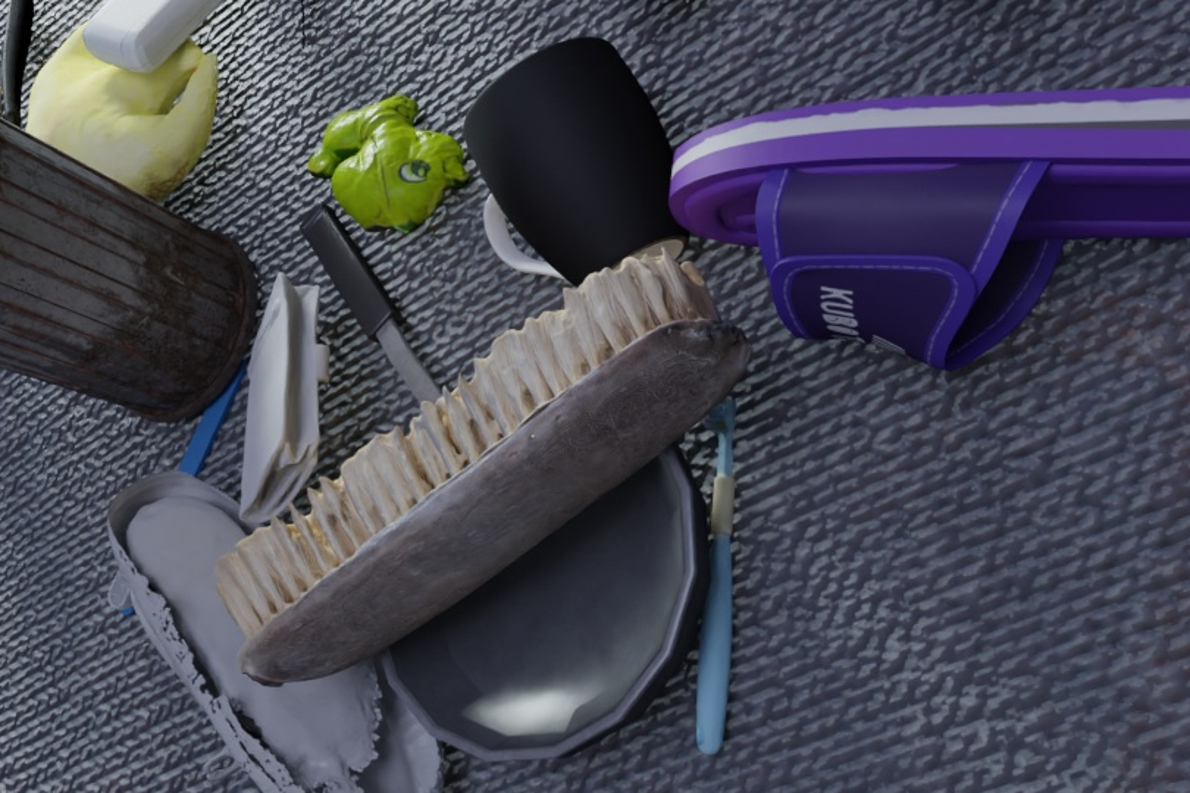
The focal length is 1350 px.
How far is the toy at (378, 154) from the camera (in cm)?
72.9
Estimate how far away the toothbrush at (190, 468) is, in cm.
78.6
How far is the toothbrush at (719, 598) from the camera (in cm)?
58.8
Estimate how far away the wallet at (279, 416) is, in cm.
71.3
